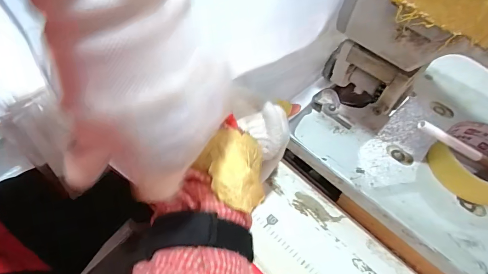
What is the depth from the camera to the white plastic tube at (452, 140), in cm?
31.2
